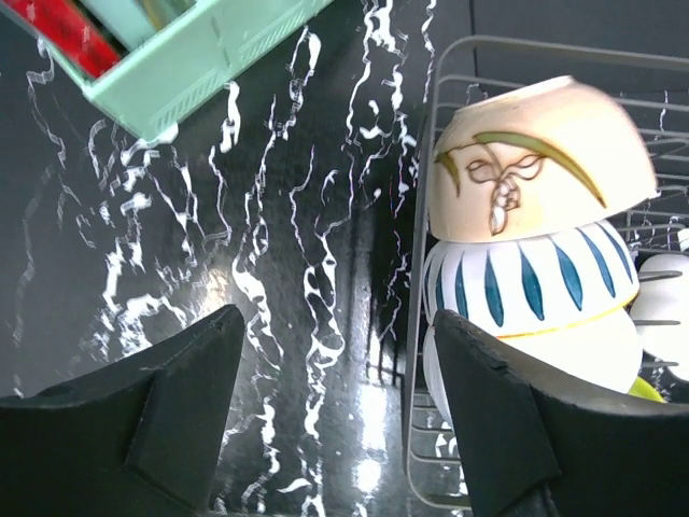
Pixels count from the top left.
Relative to my fingertips, how far to the side is the dish rack @ (x=654, y=226)? I need it in millimetres.
Answer:
That's 261 mm to the right.
Tell me the along-axis distance from the gripper's tips to the dish rack @ (x=654, y=226). I need it in millimetres.
Answer:
About 170 mm along the axis.
Tell me if the tan bowl @ (x=542, y=158) is further right than the fingers. Return a boolean.
Answer:
true
how far till the fingertips are even with the mint-green plastic file organiser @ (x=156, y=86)
I need it in millimetres.
Answer:
Roughly 168 mm ahead of the tips.
Determine the axial distance between the fingertips and the white bowl @ (x=536, y=284). I need it in millimetres.
Answer:
Around 32 mm forward.
Operator question: is the white bowl @ (x=536, y=284) to the gripper's left in this view? Return a boolean.
Answer:
false
would 200 mm of forward travel leave the gripper short of the tan bowl @ (x=542, y=158)
Return a boolean.
Answer:
false
How far is the mint-green plastic file organiser displaced sideways from the gripper fingers? I need it in millimetres.
Answer:
117 mm to the left.
